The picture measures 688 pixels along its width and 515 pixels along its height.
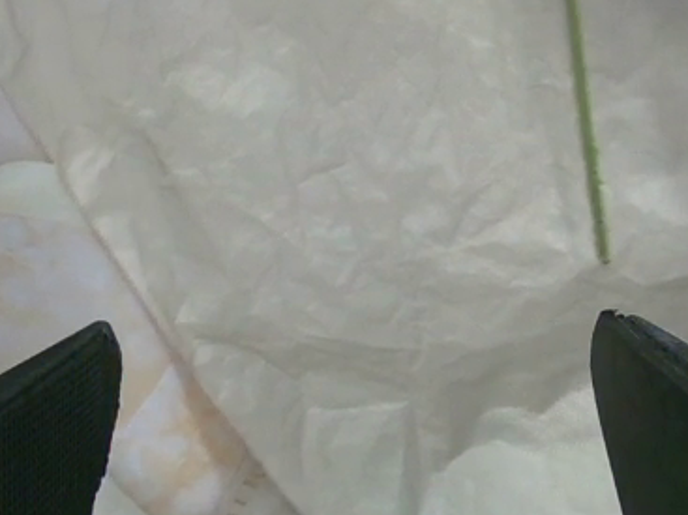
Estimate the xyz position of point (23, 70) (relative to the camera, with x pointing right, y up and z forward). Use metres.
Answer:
(-0.143, 0.084, 0.361)

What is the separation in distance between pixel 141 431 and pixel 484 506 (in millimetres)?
148

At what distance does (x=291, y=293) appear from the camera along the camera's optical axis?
1.243 ft

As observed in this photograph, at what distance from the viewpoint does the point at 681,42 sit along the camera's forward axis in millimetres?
480

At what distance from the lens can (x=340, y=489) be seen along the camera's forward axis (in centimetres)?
33.3

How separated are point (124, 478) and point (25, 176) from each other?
0.136 metres

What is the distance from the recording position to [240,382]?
13.72 inches

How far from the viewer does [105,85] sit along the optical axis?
371 millimetres

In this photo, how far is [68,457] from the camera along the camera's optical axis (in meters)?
0.123

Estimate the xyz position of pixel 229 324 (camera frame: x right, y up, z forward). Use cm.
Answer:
(-5.0, -3.0, 36.3)

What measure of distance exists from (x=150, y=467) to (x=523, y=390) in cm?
16.8

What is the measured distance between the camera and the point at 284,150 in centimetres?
39.3

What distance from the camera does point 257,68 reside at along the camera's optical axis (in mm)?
396

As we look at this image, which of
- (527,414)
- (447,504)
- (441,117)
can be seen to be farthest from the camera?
(441,117)

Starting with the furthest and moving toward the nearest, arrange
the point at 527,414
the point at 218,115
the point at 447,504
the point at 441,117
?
the point at 441,117
the point at 218,115
the point at 527,414
the point at 447,504

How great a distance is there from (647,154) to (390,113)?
15.8cm

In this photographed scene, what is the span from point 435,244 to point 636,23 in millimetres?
196

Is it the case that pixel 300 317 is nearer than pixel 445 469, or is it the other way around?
pixel 445 469

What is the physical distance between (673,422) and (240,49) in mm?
325

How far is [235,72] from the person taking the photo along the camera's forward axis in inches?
15.45

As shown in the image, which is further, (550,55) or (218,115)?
(550,55)

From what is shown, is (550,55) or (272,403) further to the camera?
(550,55)

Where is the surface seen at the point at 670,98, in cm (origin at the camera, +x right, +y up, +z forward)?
(19.3, 9.4, 47.0)
